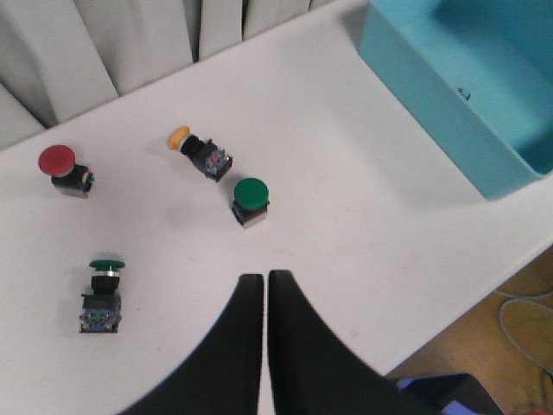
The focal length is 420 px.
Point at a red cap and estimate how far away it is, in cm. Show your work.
Pixel: (56, 160)
Edge pixels: (54, 145), (60, 175)
Size in pixels = √((60 - 54)² + (175 - 145)²) = 31 px
Real size ≈ 3.6 cm
Distance = focal length × real size / size in pixels = 420 × 3.6 / 31 = 48.8 cm
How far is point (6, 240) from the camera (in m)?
0.506
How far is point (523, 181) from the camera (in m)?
0.496
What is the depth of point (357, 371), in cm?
6.9
